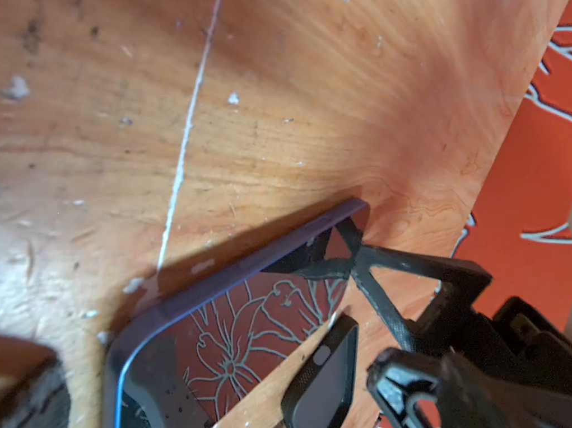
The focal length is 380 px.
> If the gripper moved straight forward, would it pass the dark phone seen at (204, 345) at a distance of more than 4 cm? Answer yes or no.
no
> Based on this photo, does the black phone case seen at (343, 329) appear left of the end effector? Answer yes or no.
no
